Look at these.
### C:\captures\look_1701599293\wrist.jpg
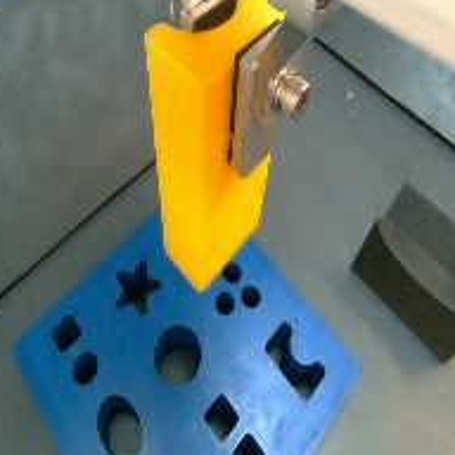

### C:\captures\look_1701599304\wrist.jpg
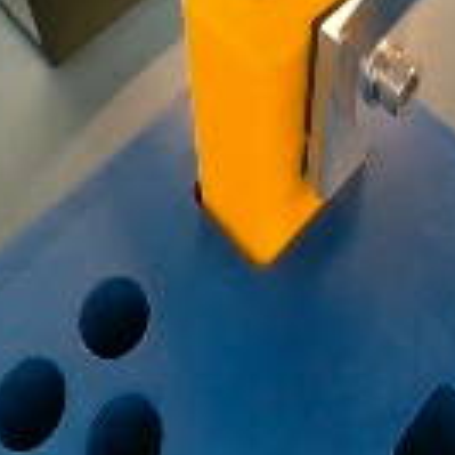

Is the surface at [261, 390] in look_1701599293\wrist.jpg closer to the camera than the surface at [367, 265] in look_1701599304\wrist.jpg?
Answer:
nope
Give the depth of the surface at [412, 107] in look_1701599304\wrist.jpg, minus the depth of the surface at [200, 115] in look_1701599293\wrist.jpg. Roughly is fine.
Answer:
0.05 metres
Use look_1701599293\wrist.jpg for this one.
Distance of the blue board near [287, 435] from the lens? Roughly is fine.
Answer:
0.32 metres
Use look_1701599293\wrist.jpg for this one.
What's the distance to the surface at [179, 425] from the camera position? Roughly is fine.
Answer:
0.32 metres
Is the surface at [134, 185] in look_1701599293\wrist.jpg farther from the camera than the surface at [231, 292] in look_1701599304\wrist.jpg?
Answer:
yep
